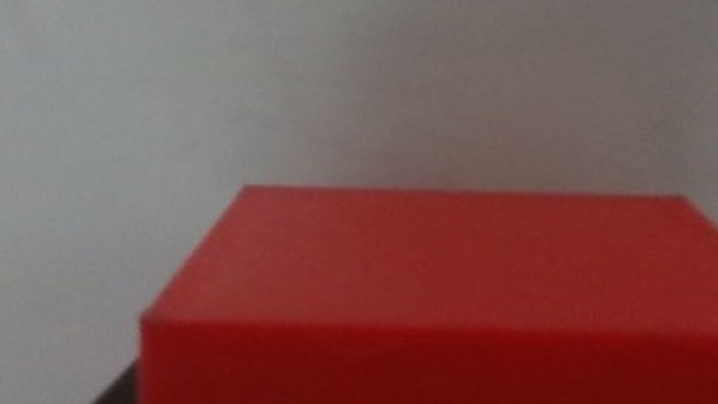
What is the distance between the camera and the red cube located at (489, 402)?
Looks like 3.6 inches.

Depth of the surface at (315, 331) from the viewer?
Around 3.6 inches.

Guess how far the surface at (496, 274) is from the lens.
I'd estimate 4.3 inches.

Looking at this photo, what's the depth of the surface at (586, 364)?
The surface at (586, 364) sits about 3.6 inches away.

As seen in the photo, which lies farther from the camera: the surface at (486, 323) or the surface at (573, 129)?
The more distant is the surface at (573, 129).

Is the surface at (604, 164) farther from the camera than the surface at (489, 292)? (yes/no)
yes

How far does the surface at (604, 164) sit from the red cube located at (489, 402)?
Around 2.5 inches.

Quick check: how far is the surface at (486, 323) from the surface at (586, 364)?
0.3 inches

